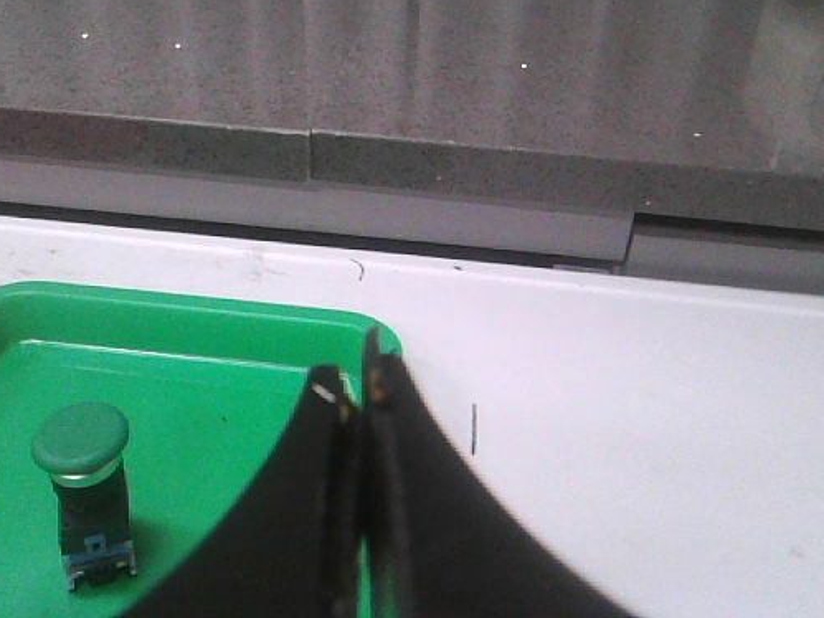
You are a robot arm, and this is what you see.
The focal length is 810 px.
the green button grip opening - 3.6 centimetres
